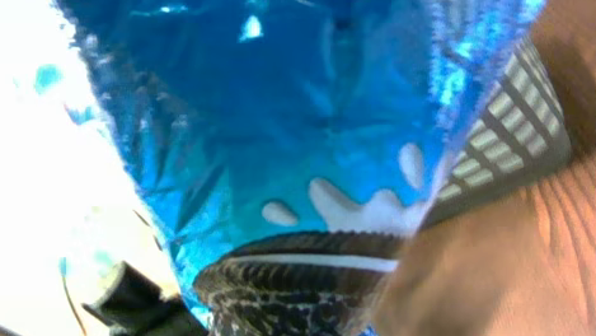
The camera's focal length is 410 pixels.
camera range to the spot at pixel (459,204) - 48.1 centimetres
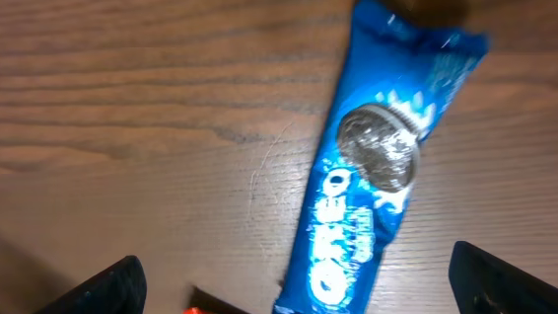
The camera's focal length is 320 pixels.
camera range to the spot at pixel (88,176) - 22.9 centimetres
